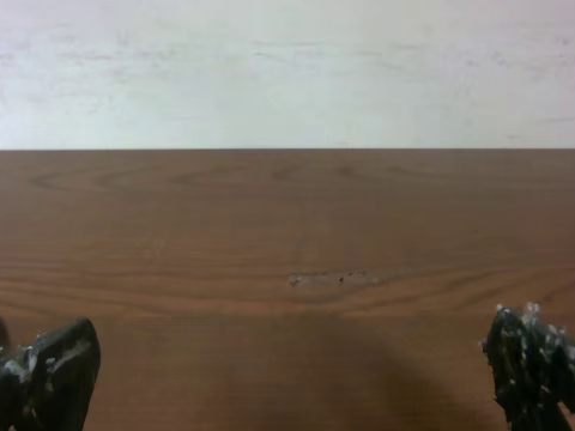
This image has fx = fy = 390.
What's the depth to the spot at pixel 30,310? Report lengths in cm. It's about 31.8 cm away.
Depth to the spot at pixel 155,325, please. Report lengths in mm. It's about 309 mm away.
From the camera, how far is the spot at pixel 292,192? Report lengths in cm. I'd say 49.3 cm.
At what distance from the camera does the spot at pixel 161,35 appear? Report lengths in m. 0.519 m.
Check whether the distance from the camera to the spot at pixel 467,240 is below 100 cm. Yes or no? yes
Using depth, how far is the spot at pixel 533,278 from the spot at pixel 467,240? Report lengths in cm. I get 7.1 cm.
